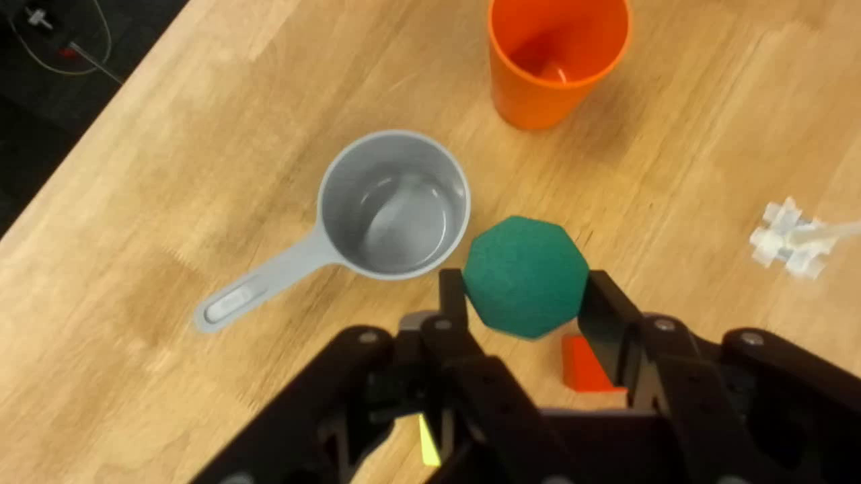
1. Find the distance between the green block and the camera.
approx. 16.0 centimeters
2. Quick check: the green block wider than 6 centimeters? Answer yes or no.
no
